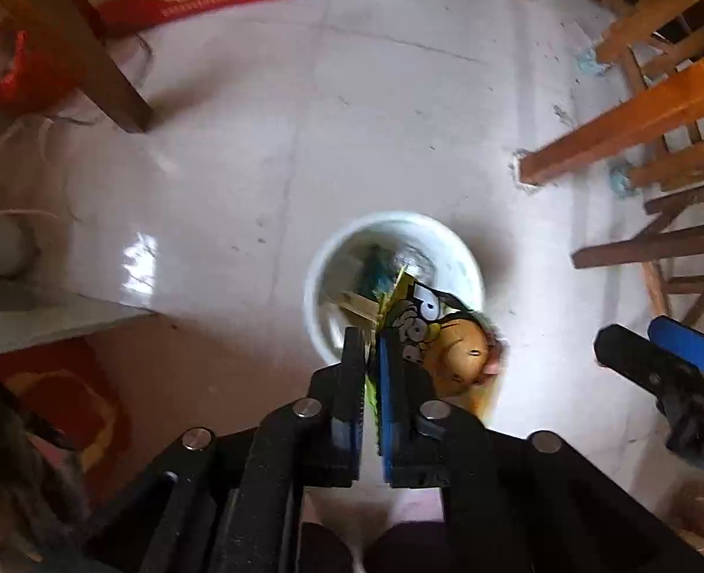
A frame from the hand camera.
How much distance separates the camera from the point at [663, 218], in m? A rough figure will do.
~0.46 meters
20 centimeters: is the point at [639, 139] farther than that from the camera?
Yes
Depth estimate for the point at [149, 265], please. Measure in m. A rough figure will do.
~0.48 meters
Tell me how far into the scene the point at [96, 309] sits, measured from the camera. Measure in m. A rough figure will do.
~0.38 meters
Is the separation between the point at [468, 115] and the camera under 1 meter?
Yes
